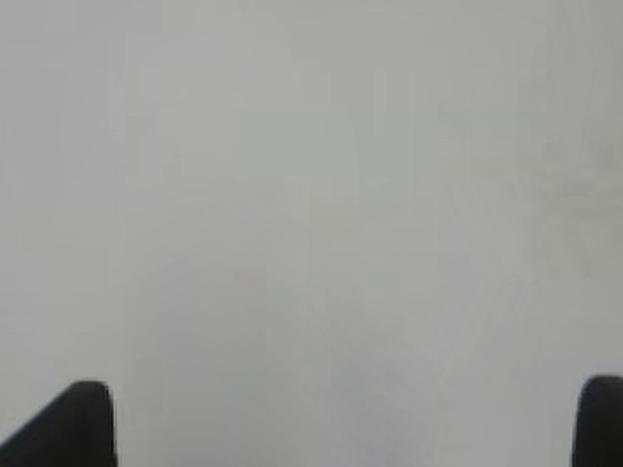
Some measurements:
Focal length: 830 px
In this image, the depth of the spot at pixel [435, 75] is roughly 537 mm.
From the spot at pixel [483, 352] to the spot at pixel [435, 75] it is 205 mm.
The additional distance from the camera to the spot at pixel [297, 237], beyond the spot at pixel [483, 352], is 64 mm.
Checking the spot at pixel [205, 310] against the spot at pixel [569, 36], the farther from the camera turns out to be the spot at pixel [569, 36].
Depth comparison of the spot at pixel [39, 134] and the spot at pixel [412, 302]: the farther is the spot at pixel [39, 134].
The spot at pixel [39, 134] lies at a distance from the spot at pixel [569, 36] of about 358 mm.
